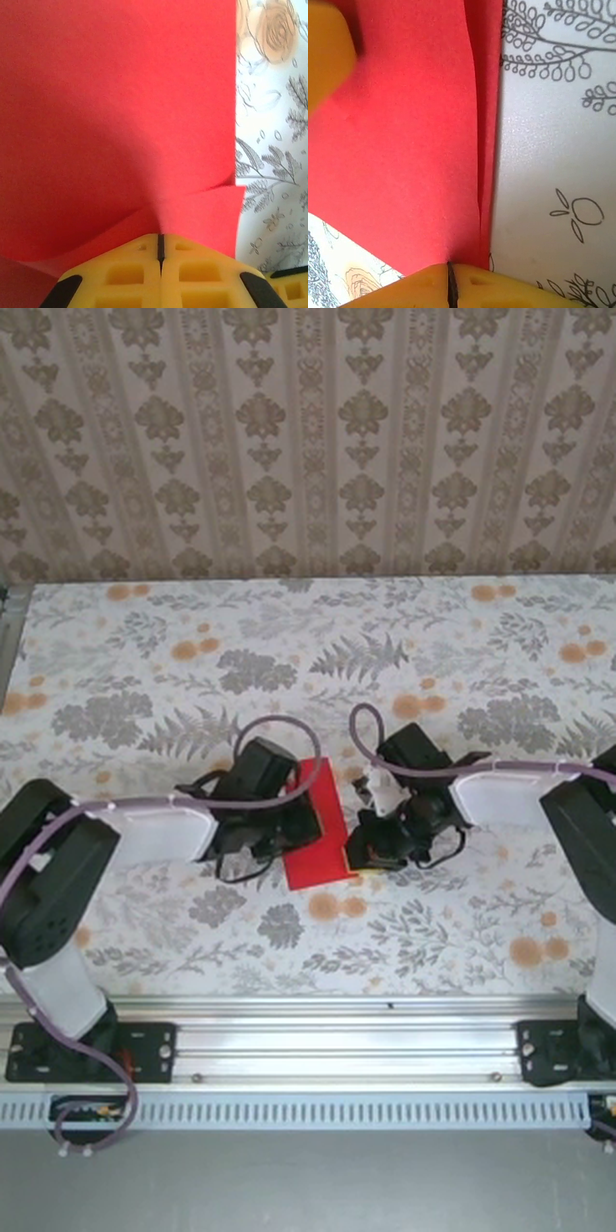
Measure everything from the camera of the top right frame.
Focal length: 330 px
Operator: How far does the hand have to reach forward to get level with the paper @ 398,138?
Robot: 1.0 cm.
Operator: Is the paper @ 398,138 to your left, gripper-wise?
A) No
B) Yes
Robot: B
